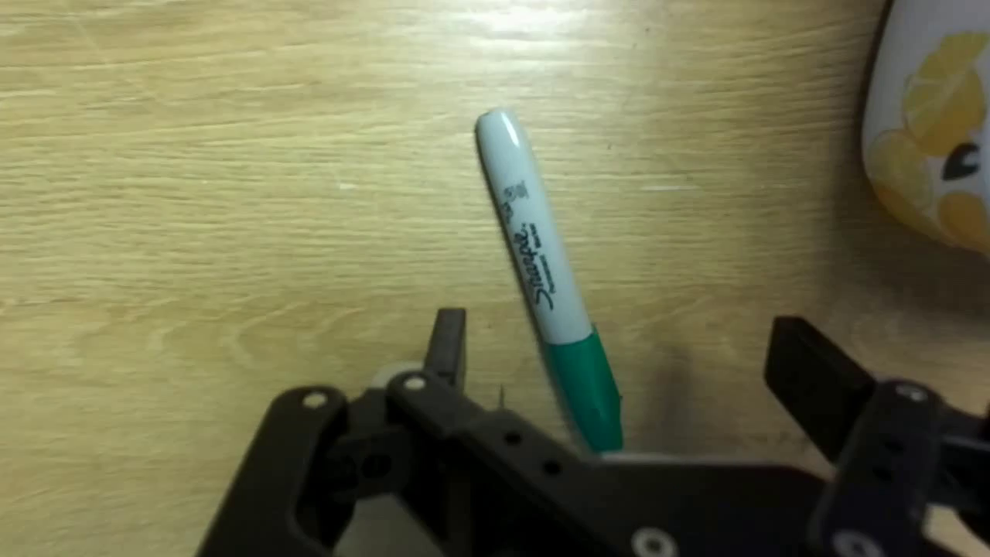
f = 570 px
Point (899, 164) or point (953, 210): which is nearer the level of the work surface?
point (899, 164)

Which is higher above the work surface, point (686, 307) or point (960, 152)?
point (960, 152)

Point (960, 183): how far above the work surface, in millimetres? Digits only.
59

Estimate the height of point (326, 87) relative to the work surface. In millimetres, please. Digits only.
0

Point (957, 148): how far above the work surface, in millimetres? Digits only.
56

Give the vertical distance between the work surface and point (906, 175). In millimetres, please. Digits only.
36

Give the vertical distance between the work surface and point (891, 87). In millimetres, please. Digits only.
23

